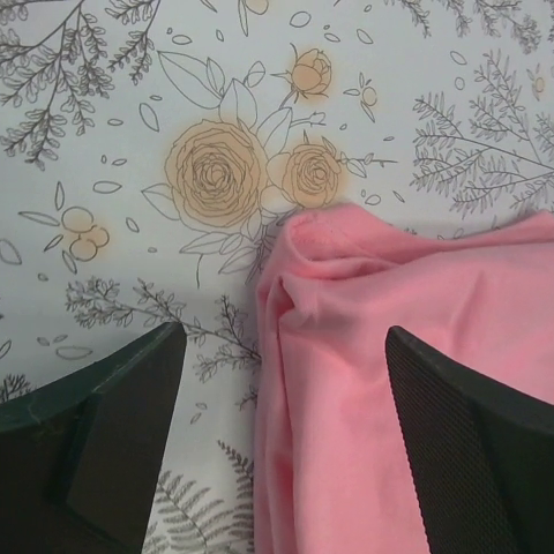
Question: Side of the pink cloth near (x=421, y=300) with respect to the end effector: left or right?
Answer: Right.

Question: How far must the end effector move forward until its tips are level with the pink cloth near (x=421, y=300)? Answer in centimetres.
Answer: Approximately 3.1 cm.

